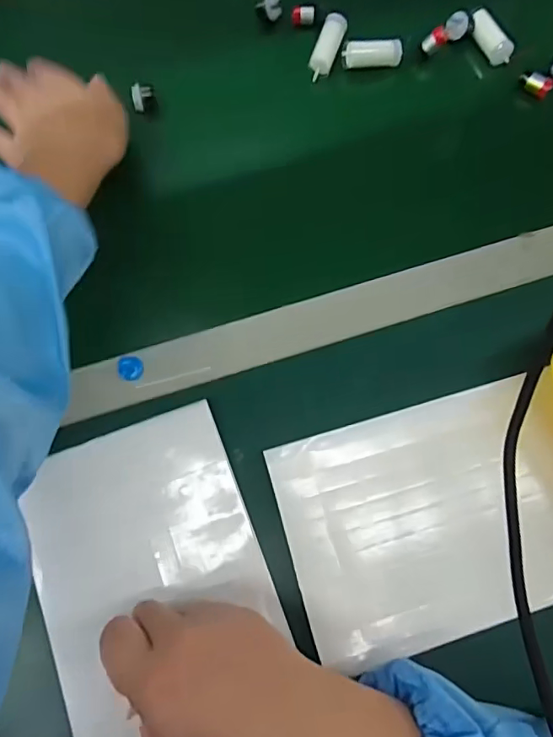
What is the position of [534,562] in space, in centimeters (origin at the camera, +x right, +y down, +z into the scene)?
(19.4, 14.5, 37.6)

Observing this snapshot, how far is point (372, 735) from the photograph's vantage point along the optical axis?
25.4 cm

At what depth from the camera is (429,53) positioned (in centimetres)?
46.6

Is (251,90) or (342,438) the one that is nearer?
(342,438)

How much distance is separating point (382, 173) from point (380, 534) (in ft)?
1.367

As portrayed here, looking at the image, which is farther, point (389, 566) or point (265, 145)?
point (265, 145)

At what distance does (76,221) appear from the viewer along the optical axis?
31.2 centimetres

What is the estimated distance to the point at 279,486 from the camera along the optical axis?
1.179ft

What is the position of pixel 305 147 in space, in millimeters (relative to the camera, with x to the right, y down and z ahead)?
(35, -265, 602)

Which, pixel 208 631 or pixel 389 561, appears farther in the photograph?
pixel 389 561

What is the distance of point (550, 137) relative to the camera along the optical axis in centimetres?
60.6

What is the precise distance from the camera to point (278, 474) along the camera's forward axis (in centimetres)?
36.1

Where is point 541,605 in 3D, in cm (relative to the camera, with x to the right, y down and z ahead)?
(19.3, 17.3, 36.5)

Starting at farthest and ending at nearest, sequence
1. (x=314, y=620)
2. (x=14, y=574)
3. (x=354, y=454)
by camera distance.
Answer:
(x=354, y=454), (x=314, y=620), (x=14, y=574)

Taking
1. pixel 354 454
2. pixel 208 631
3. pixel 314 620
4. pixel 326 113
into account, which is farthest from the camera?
pixel 326 113

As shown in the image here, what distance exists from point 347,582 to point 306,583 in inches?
1.20

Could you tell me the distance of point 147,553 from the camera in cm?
43.1

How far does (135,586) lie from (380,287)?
0.315m

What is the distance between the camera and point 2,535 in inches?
8.95

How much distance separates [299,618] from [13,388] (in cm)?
23.3

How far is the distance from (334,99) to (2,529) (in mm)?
541

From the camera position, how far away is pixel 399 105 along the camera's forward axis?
0.542 meters

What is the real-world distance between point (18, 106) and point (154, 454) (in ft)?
1.040
